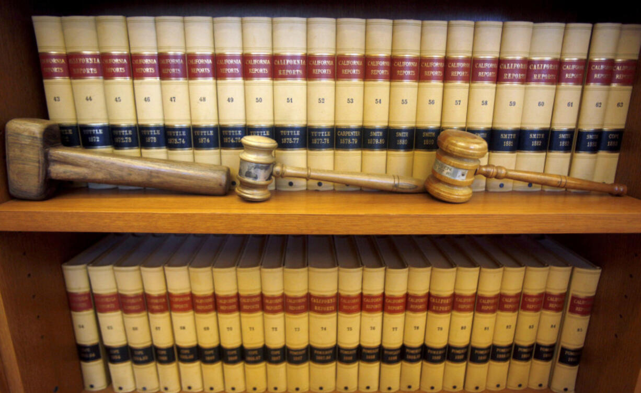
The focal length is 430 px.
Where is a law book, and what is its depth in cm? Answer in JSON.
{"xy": [88, 85], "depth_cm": 58.0}
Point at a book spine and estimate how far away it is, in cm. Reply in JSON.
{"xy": [349, 96], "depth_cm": 58.6}
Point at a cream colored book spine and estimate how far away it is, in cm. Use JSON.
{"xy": [321, 96], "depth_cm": 58.5}
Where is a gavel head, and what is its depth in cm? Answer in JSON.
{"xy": [455, 165], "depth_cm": 53.7}
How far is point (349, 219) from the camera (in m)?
0.513
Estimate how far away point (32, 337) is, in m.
0.595
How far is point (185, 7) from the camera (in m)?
0.691
